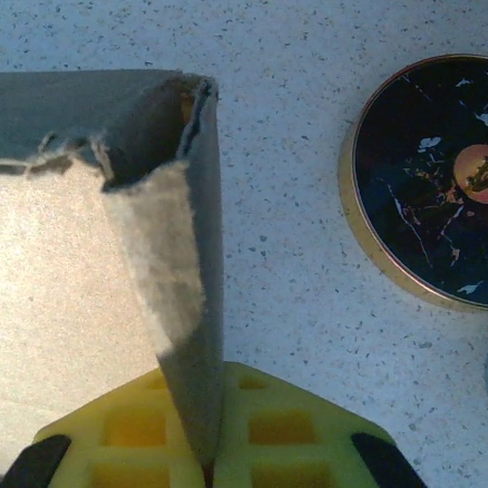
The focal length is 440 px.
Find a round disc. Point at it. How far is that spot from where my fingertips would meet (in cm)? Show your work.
Where the fingertips would meet: pixel (209, 387), depth ≈ 9.3 cm
Round disc: pixel (455, 247), depth ≈ 23.6 cm
Forward = object depth - fingertip depth = 23.6 - 9.3 = 14.3 cm
Right of the fingertips ≈ 13.6 cm
Down from the fingertips ≈ -2.2 cm
Distance = √(forward² + right² + down²) = √(14.3² + 13.6² + (-2.2)²) = 19.9 cm
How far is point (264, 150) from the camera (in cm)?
26.8
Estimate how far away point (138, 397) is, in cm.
7.5
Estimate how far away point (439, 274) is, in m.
0.23
